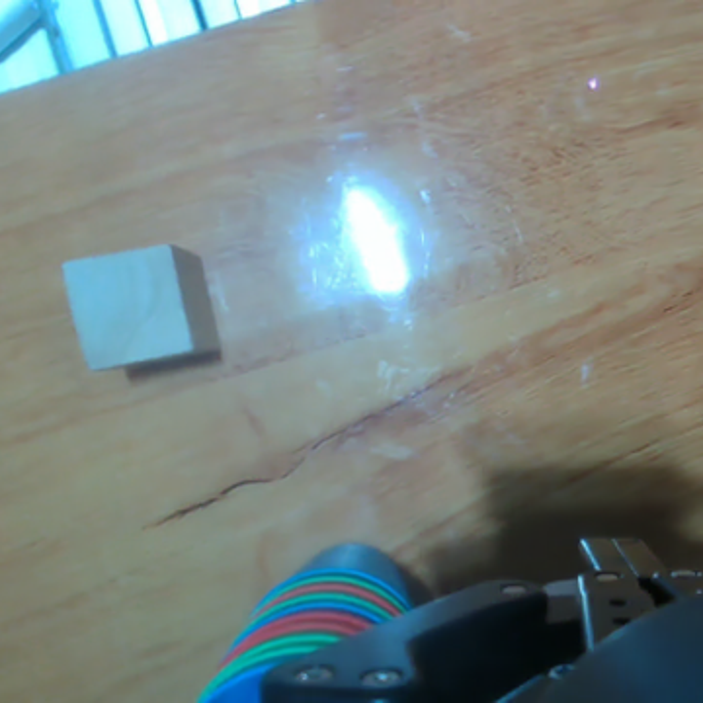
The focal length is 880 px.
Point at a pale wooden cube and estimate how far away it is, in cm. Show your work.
Location: (137, 293)
Opposite edges: (131, 250), (150, 362)
Span in the image = √((150 - 131)² + (362 - 250)²) = 114 px
Physical span ≈ 4.9 cm
Depth = focal length × physical span / span in the image = 880 × 4.9 / 114 = 37.8 cm
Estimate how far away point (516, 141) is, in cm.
44.6
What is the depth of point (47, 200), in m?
0.435
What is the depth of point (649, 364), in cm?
45.1
